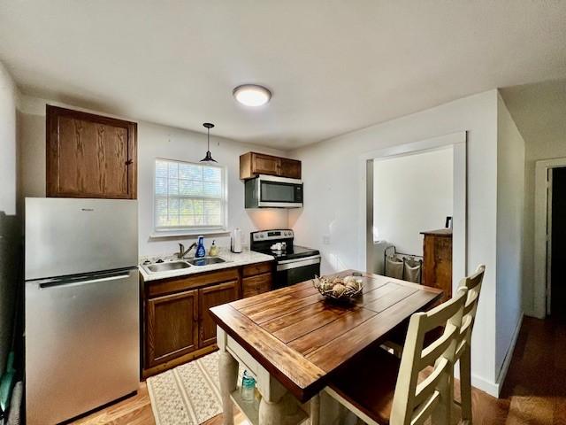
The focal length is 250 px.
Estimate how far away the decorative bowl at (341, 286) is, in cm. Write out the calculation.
Endpoints: (315, 288), (363, 287)
Real span ≈ 30.2 cm
Span in the image = √((363 − 315)² + (288 − 287)²) = 48 px
Depth = focal length × real span / span in the image = 250 × 30.2 / 48 = 157.3 cm
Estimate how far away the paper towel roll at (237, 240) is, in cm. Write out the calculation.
Endpoints: (236, 228), (237, 253)
Real span ≈ 32.9 cm
Span in the image = √((237 − 236)² + (253 − 228)²) = 25 px
Depth = focal length × real span / span in the image = 250 × 32.9 / 25 = 329.0 cm
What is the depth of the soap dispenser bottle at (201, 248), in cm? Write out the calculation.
Endpoints: (201, 235), (200, 258)
Real span ≈ 26.7 cm
Span in the image = √((201 − 200)² + (258 − 235)²) = 23 px
Depth = focal length × real span / span in the image = 250 × 26.7 / 23 = 290.2 cm
